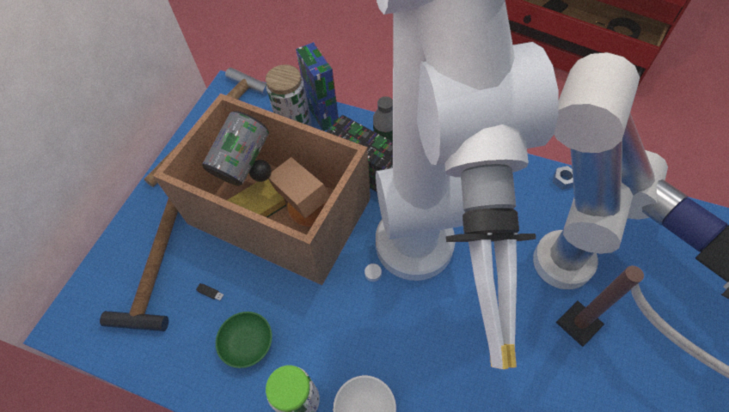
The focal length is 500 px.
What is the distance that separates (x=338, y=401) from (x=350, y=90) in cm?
139.0

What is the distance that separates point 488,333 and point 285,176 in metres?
0.508

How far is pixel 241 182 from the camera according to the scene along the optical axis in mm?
841

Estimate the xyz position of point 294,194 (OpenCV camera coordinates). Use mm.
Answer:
(-120, -20, 854)

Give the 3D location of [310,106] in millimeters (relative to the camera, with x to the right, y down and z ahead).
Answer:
(-117, -216, 1084)

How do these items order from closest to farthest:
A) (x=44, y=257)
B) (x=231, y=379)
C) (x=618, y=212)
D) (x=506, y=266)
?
(x=506, y=266), (x=618, y=212), (x=231, y=379), (x=44, y=257)

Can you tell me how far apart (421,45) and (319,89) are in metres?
0.510

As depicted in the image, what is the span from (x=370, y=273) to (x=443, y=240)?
0.142 metres

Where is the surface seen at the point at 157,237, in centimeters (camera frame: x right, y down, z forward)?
(-38.7, 5.9, 93.2)

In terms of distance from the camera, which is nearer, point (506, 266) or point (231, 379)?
point (506, 266)

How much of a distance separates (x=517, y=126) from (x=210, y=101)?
2.737 ft

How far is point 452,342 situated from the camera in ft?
2.749

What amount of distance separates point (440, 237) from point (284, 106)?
0.394 m

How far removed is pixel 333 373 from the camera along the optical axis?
81.9cm

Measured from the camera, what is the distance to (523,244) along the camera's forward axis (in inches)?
36.39

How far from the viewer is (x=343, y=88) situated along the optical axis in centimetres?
195.0

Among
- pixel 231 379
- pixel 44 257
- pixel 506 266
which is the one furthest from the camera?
pixel 44 257

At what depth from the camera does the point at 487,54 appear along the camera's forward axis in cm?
45.6

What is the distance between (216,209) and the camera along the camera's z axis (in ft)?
2.682

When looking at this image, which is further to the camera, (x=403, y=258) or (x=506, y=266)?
(x=403, y=258)

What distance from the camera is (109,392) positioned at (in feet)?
4.594

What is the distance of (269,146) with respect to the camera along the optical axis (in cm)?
97.1
